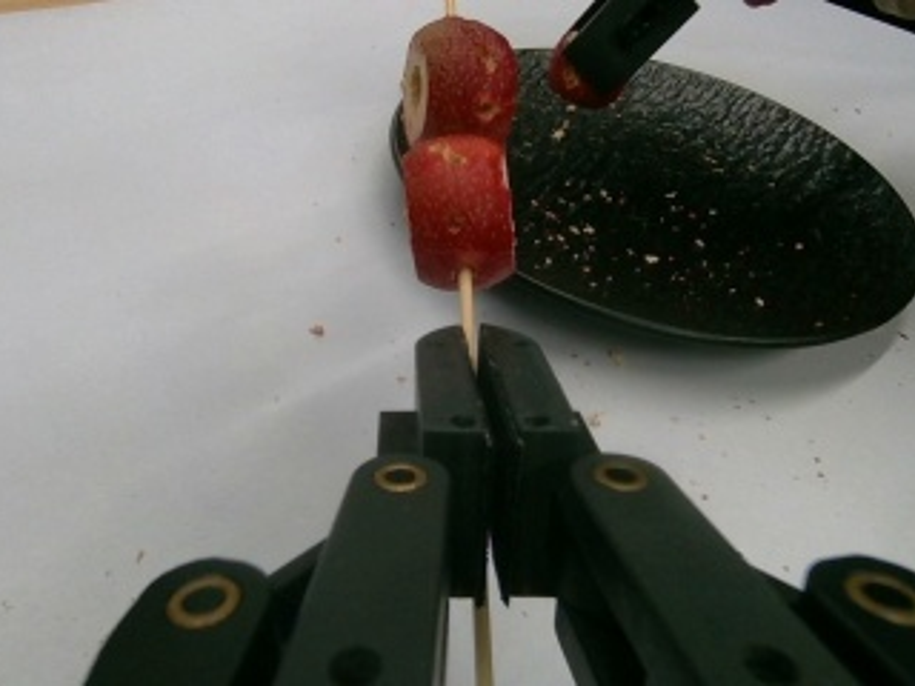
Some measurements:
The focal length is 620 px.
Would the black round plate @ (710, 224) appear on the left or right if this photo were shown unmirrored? Right
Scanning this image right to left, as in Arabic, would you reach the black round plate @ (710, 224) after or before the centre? Before
